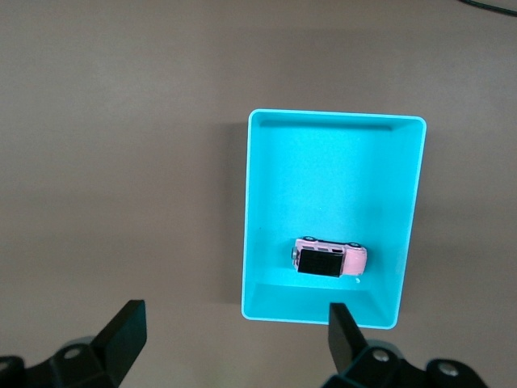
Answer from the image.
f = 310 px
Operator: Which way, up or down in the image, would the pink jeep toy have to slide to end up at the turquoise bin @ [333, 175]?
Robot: up
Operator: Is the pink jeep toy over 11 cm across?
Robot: no
